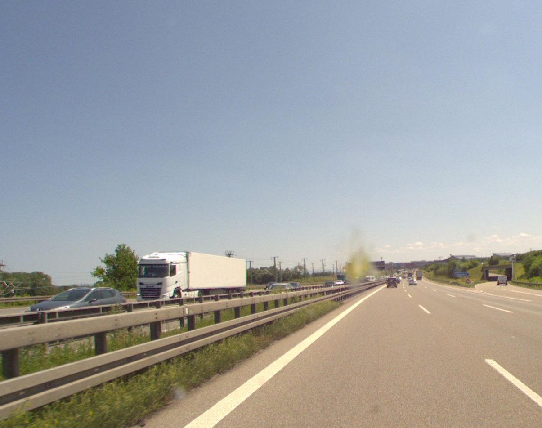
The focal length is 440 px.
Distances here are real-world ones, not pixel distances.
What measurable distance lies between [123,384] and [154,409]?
18.3 inches

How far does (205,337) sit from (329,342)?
363 centimetres

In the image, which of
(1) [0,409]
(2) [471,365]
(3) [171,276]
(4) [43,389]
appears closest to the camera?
(1) [0,409]

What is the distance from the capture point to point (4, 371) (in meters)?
5.36

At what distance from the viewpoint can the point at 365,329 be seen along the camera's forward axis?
41.9ft

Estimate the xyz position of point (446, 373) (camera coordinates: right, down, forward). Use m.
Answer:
(2.75, 2.49, 6.27)

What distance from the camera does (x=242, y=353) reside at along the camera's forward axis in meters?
8.56

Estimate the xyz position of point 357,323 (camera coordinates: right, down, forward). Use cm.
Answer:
(305, 380, 1487)

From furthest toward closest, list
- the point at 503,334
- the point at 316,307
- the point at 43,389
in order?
the point at 316,307
the point at 503,334
the point at 43,389

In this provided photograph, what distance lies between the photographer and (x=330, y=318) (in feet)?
55.1

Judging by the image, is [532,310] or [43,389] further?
[532,310]

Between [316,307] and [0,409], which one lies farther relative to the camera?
[316,307]

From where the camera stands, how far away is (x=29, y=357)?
19.1 ft

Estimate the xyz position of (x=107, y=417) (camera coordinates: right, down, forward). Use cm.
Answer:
(-155, 197, 453)

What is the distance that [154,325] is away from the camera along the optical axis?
24.0ft

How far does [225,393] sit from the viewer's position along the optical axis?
592 cm

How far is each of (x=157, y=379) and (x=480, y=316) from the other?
1420 cm

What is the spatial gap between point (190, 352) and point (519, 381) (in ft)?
17.1

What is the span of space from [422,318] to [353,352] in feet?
27.1

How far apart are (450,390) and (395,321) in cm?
1012

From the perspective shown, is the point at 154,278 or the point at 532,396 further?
the point at 154,278

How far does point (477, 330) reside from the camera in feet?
37.7

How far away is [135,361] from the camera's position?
19.3 ft
